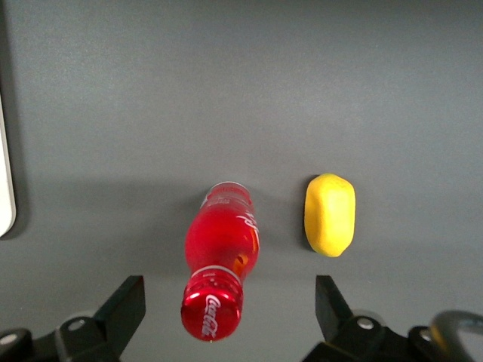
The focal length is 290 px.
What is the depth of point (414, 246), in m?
0.320
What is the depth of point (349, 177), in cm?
30.3
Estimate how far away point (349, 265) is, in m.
0.321
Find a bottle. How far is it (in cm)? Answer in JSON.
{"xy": [222, 245], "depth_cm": 16.2}
